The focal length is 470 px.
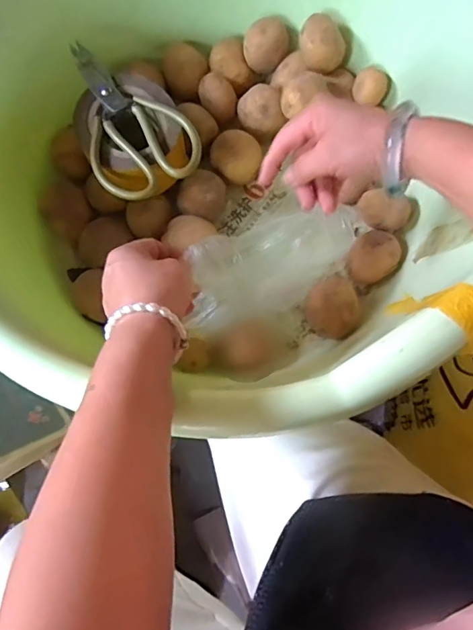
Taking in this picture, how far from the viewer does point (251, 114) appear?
58.9cm

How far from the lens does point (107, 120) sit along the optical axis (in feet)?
1.65

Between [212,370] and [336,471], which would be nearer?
[336,471]

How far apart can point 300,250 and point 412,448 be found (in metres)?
0.29

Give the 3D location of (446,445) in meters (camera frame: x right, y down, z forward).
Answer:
(0.239, 0.149, 0.537)

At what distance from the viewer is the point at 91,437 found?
0.25 m

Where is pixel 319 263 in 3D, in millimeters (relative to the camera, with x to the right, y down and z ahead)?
(93, -58, 530)

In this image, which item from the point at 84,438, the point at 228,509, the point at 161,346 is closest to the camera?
the point at 84,438

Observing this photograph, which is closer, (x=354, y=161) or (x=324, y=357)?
(x=354, y=161)

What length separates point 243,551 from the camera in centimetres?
45.5

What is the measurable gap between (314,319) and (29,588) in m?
0.39

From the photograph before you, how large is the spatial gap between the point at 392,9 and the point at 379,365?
437 millimetres

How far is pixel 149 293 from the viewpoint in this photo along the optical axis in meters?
0.32

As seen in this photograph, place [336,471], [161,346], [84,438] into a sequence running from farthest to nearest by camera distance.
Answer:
[336,471]
[161,346]
[84,438]

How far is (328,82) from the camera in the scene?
0.60 m

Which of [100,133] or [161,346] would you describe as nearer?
[161,346]

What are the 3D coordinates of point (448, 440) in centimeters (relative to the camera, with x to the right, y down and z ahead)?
(23.9, 14.2, 53.1)

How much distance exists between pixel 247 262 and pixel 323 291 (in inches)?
3.73

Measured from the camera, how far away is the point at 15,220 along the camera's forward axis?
49.4 cm

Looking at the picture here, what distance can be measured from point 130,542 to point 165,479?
0.05 meters

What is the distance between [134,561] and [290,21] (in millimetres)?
643

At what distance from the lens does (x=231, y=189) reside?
1.970ft

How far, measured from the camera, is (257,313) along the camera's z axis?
1.675 feet
